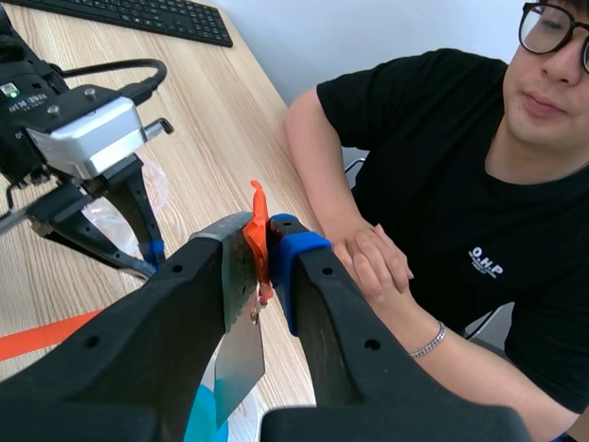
Query: How much extra distance from the camera does the point at (225, 86) have compared with the point at (455, 336)? (Unit: inches) Answer in JSON.
Result: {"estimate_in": 7.1}
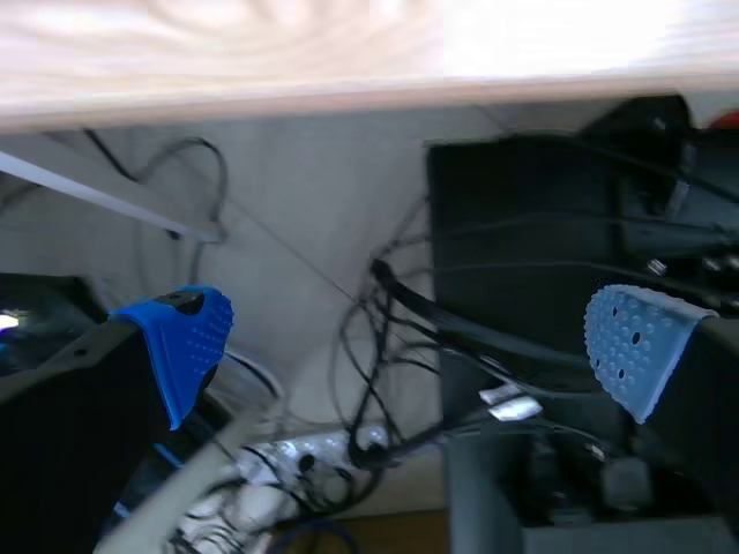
Query: How much extra distance from the camera does the point at (597, 515) have compared with the point at (520, 60)? (Unit: inches) Answer in JSON.
Result: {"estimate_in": 6.5}
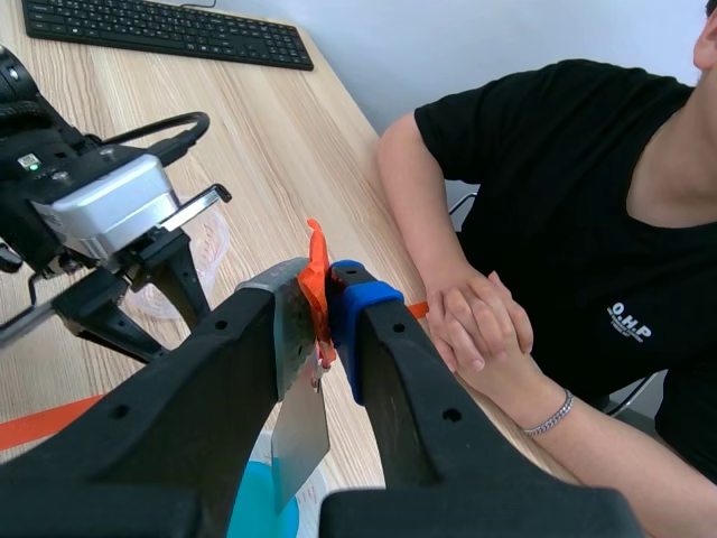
Query: How much extra distance from the camera does the point at (606, 300) have compared with the point at (70, 139)? (Unit: inches) Answer in JSON.
Result: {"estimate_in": 11.7}
